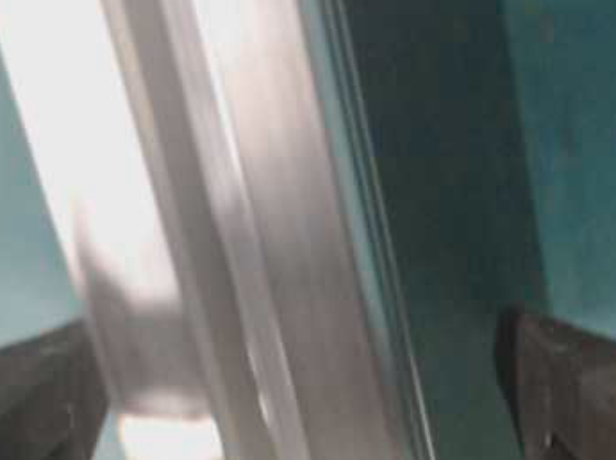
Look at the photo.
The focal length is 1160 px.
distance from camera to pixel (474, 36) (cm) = 15.8
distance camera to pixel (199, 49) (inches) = 4.5
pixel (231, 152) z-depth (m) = 0.116
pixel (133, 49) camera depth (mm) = 113
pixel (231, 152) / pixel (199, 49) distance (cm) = 1.1
